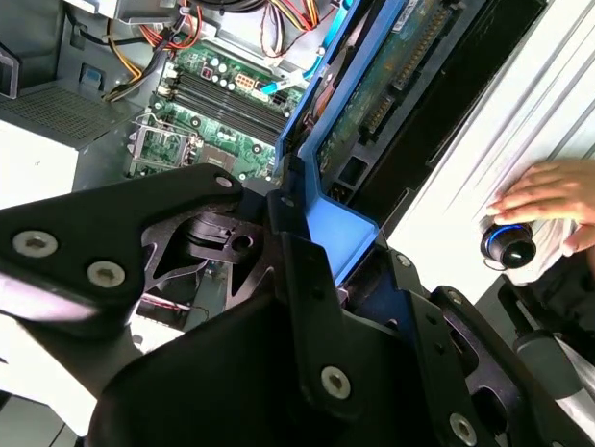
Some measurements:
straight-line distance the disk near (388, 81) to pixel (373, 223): 4.7 cm
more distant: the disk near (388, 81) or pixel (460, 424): The disk near (388, 81)
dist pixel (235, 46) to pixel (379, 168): 33.0 cm
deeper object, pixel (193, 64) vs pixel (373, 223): Pixel (193, 64)
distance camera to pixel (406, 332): 9.4 cm
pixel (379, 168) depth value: 13.2 cm
